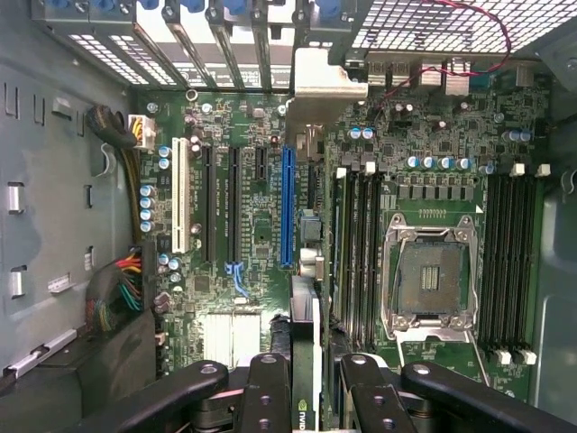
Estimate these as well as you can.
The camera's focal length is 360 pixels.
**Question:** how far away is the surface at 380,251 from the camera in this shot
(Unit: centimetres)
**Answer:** 28.2

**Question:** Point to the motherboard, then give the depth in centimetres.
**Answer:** 257,238, 28.0 cm

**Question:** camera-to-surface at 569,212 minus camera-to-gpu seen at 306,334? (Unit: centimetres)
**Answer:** 13.2

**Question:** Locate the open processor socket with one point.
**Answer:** 432,274

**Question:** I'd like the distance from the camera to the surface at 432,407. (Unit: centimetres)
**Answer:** 9.3

